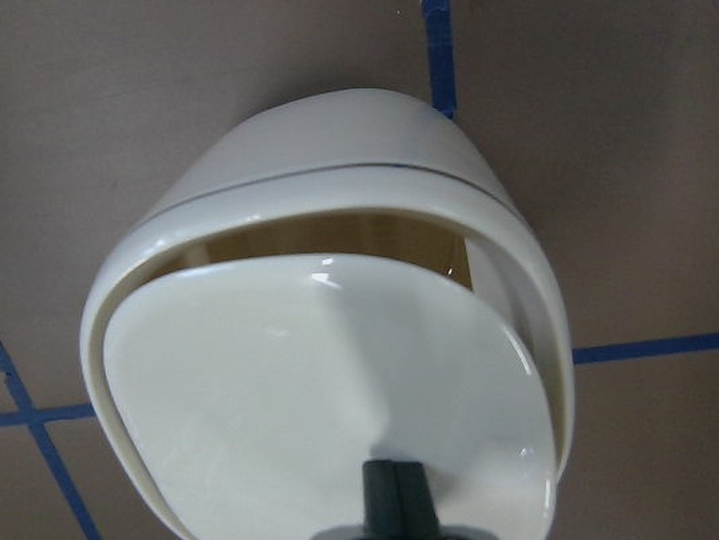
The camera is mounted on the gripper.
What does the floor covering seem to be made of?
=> It looks like brown paper or cardboard.
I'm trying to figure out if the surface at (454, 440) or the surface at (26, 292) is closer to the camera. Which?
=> The surface at (454, 440).
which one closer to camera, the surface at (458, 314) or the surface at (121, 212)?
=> The surface at (458, 314).
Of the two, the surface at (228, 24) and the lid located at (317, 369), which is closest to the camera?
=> The lid located at (317, 369).
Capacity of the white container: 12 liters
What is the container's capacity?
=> The white container's capacity is 12 liters.
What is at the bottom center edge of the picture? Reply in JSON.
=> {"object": "dark gripper finger"}
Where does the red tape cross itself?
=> The tape is blue; it crosses at lower left.
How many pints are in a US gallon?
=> There are 8 pints in a US gallon.
